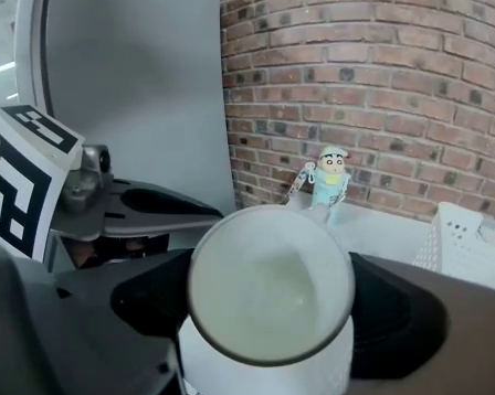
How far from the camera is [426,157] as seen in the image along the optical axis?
0.292 metres

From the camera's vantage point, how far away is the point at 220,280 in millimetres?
78

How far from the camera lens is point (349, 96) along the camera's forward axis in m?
0.347

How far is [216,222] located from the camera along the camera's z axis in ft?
0.493

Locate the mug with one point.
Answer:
[267, 318]

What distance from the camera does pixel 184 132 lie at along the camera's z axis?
46.0 cm

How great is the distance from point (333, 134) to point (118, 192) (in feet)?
1.669

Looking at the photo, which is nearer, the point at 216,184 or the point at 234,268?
the point at 234,268

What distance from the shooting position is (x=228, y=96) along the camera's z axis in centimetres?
58.8

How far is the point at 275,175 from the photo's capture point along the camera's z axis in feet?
2.121

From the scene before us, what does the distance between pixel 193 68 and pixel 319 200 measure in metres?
0.514

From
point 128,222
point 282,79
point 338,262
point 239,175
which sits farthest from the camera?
point 239,175

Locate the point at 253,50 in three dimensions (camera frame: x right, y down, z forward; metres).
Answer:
(0.005, -0.486, 0.430)

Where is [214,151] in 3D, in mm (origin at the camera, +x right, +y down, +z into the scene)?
(-123, -161, 580)

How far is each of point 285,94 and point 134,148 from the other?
1.490ft

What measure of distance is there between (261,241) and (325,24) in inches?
21.55

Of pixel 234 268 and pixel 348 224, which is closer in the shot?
pixel 234 268

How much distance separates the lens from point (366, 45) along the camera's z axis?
0.813 ft
